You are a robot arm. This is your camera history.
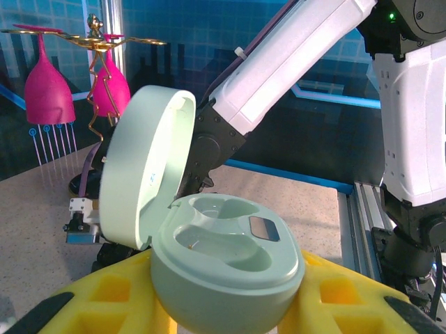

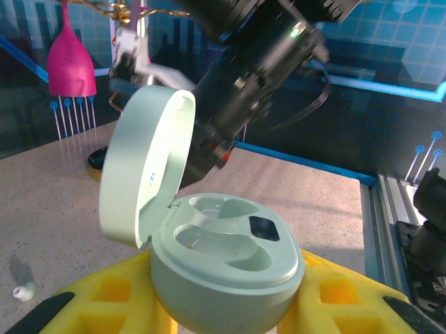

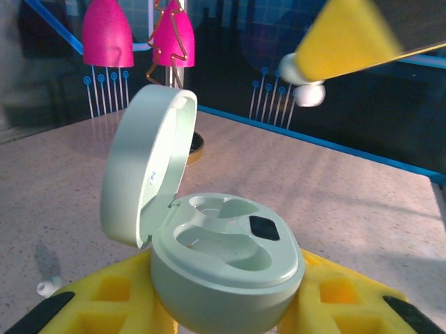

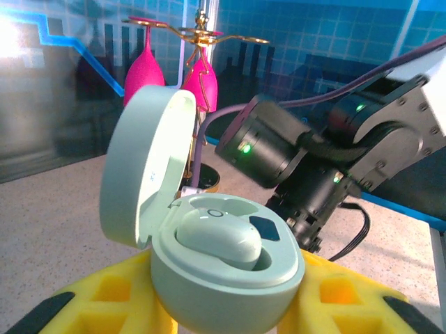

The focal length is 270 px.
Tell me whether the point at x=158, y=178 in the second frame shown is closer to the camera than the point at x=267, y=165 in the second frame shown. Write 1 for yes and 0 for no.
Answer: 1
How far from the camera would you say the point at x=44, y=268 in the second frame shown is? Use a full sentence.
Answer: The distance between the lens and the point at x=44, y=268 in the second frame shown is 33.4 cm.
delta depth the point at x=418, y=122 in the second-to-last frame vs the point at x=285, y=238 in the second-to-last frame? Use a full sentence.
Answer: Along the optical axis, the point at x=418, y=122 in the second-to-last frame is offset behind the point at x=285, y=238 in the second-to-last frame by 49.2 cm.
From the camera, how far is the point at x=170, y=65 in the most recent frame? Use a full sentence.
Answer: The point at x=170, y=65 in the most recent frame appears at a camera distance of 75.8 cm.
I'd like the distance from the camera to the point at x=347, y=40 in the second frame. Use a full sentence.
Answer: The point at x=347, y=40 in the second frame is at a depth of 60.1 cm.
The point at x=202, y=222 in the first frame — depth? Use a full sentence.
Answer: The point at x=202, y=222 in the first frame sits 7.8 cm from the camera.
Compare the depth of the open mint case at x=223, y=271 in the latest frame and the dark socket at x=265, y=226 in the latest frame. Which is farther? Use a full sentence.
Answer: From the camera's viewpoint, the farther of the open mint case at x=223, y=271 in the latest frame and the dark socket at x=265, y=226 in the latest frame is the dark socket.
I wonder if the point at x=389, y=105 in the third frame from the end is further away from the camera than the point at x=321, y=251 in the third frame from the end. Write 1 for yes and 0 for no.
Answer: 1
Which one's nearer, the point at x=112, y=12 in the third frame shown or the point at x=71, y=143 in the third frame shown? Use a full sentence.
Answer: Of the point at x=112, y=12 in the third frame shown and the point at x=71, y=143 in the third frame shown, the lower depth value goes to the point at x=112, y=12 in the third frame shown.
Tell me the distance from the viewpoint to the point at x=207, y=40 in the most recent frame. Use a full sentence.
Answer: From the lens, the point at x=207, y=40 in the most recent frame is about 46.2 cm away.
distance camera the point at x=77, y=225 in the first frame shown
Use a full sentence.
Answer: Relative to the camera, the point at x=77, y=225 in the first frame shown sits at a depth of 31.3 cm.
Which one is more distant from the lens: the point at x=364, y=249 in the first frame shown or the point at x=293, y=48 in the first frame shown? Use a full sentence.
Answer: As for the point at x=364, y=249 in the first frame shown and the point at x=293, y=48 in the first frame shown, the farther away is the point at x=364, y=249 in the first frame shown.
